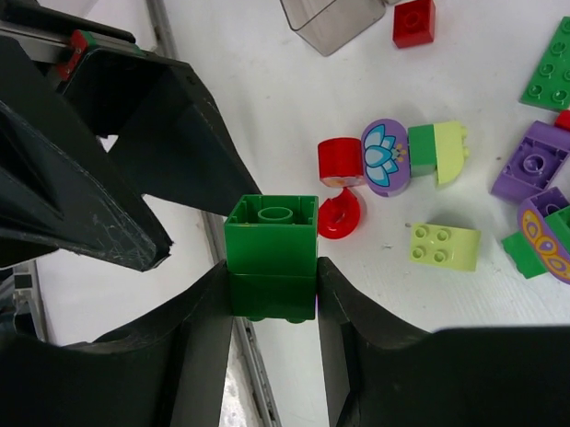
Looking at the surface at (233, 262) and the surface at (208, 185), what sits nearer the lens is the surface at (233, 262).
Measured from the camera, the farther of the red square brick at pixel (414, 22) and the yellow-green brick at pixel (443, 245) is the red square brick.
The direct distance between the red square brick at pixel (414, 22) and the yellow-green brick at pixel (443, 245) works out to 7.6 inches.
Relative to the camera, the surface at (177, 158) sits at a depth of 6.7 inches.
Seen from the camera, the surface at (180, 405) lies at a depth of 2.8 inches.
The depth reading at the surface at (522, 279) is 10.7 inches.
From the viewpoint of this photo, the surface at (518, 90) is 11.1 inches away.
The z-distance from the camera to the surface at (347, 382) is 2.6 inches.
